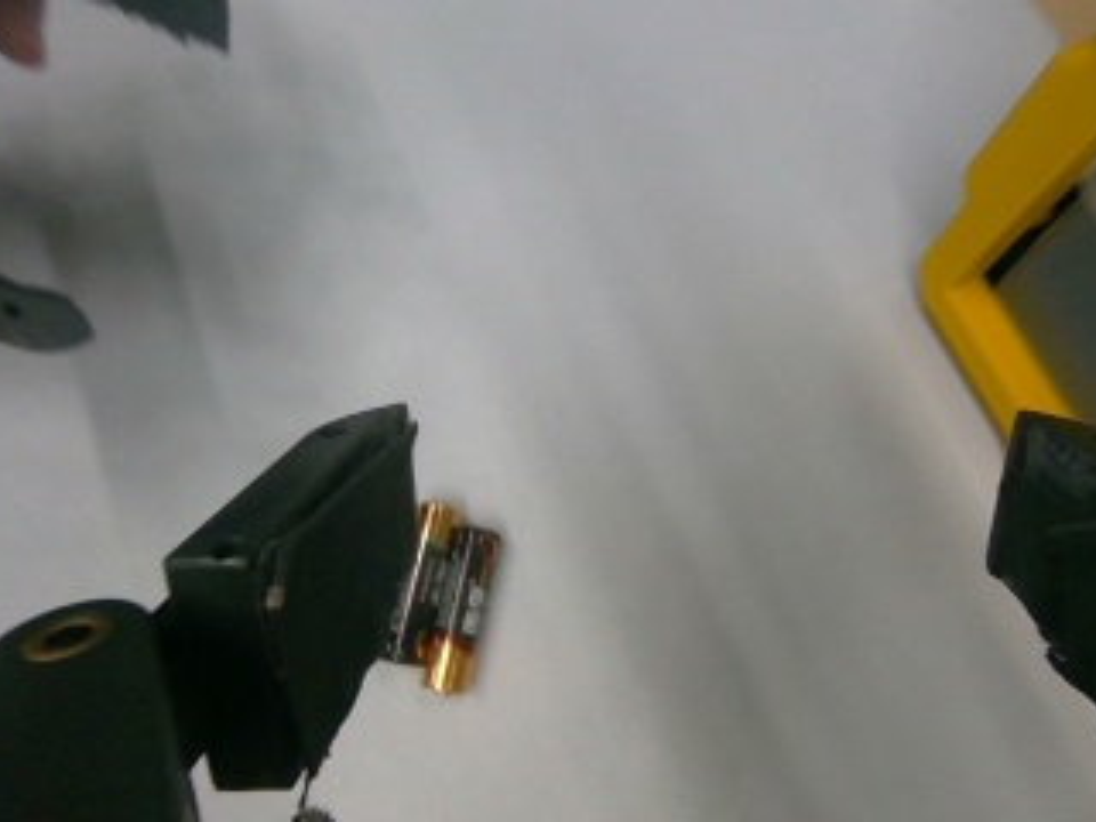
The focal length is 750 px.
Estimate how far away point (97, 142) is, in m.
0.284
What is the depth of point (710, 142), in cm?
30.8
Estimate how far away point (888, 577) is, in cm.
25.1
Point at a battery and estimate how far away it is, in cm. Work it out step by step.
Location: (477, 539)
Opposite edges: (441, 693), (479, 530)
Apparent size = √((479 - 441)² + (693 - 530)²) = 167 px
Real size ≈ 4.9 cm
Distance = focal length · real size / apparent size = 750 · 4.9 / 167 = 22.0 cm
